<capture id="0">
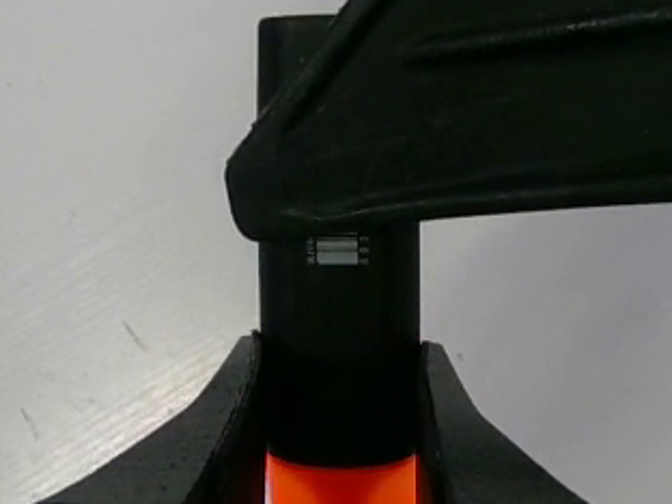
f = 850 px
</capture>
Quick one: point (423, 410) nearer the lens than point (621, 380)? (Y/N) Y
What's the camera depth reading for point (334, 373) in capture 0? 0.134 meters
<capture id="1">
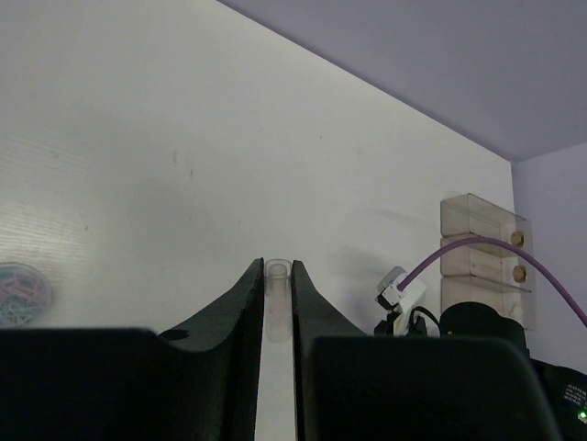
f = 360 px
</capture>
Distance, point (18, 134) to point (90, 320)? 0.198 meters
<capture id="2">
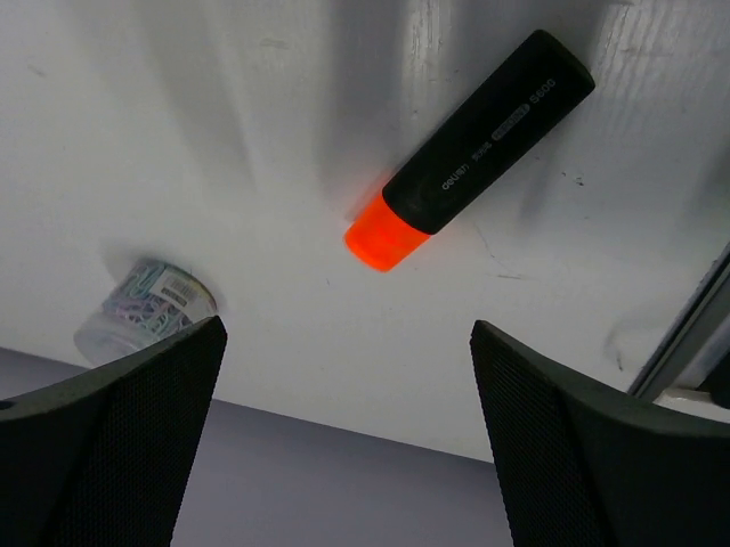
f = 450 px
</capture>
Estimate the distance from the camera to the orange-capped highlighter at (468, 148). 0.144 meters
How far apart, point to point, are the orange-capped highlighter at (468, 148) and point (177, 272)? 0.189 meters
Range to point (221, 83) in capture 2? 0.164 meters
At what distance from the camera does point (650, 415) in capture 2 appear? 0.074 meters
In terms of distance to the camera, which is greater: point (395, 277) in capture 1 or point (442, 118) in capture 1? point (442, 118) in capture 1
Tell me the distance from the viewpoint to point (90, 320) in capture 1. 0.360 meters
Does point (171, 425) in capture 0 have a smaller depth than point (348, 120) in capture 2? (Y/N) Y
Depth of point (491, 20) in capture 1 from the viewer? 0.511 meters
